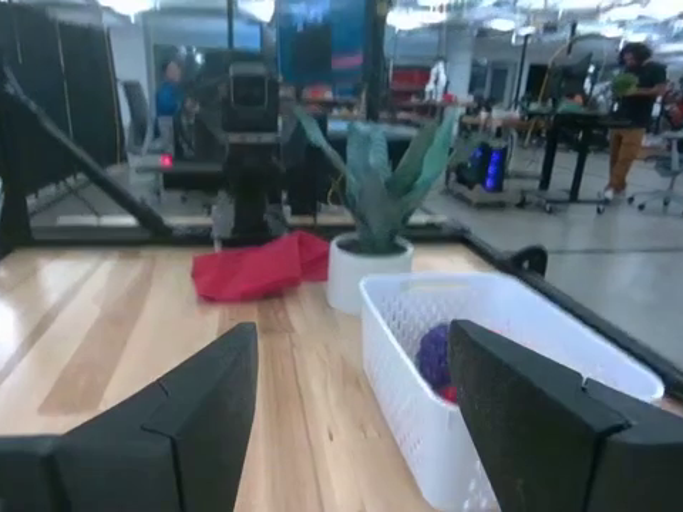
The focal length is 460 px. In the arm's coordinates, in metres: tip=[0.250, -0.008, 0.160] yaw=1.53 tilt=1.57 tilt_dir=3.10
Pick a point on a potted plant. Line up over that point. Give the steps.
Potted plant: pixel (386, 192)
Going straight down, the gripper lands: below the picture
Error right in the picture ≈ 0.073 m
Error up in the picture ≈ 0.380 m
Picture right, in the arm's axes = (cos(yaw), sin(yaw)) = (cos(1.53), sin(1.53)) = (0.041, 0.999)
Picture up, in the arm's axes = (-sin(yaw), cos(yaw)) = (-0.999, 0.041)
Move = error right · picture right + error up · picture up = 0.073 · (0.041, 0.999) + 0.380 · (-0.999, 0.041) = (-0.377, 0.089) m
New position = tip + move = (0.250, -0.008) + (-0.377, 0.089) = (-0.127, 0.081) m
Length of the move = √((-0.377)² + 0.089²) = 0.387 m
Lined up to begin with (within 0.02 m)? 0.387 ≥ 0.02, so no
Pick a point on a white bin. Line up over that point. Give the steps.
White bin: pixel (411, 300)
Going straight down, the gripper lands: below the picture
Error right in the picture ≈ 0.095 m
Error up in the picture ≈ 0.294 m
Picture right, in the arm's axes = (cos(yaw), sin(yaw)) = (cos(1.53), sin(1.53)) = (0.041, 0.999)
Picture up, in the arm's axes = (-sin(yaw), cos(yaw)) = (-0.999, 0.041)
Move = error right · picture right + error up · picture up = 0.095 · (0.041, 0.999) + 0.294 · (-0.999, 0.041) = (-0.290, 0.107) m
New position = tip + move = (0.250, -0.008) + (-0.290, 0.107) = (-0.040, 0.099) m
Length of the move = √((-0.290)² + 0.107²) = 0.309 m
Lined up to begin with (within 0.02 m)? 0.309 ≥ 0.02, so no
